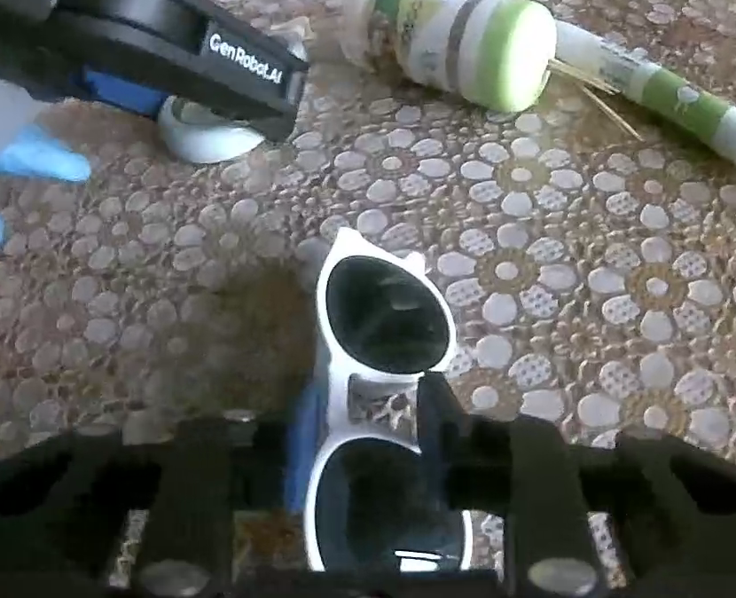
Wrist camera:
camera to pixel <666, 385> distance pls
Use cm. 17.4
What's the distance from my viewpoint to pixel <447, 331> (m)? 0.187
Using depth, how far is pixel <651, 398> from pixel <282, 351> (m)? 0.109
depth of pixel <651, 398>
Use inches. 6.8
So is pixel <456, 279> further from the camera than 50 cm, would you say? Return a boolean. False
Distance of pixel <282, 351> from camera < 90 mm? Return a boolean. False
